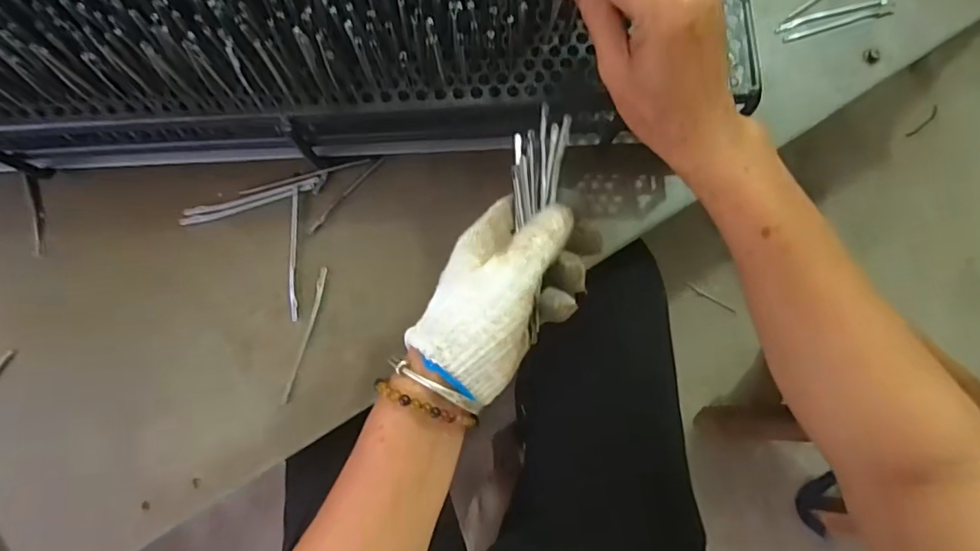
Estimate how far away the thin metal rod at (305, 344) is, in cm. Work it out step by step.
Edges: (326, 267), (286, 403)
Physical span ≈ 10.6 cm
Span in pixels = √((326 − 286)² + (403 − 267)²) = 142 px
Focal length ≈ 530 px
Depth = focal length × physical span / span in pixels = 530 × 10.6 / 142 = 39.6 cm
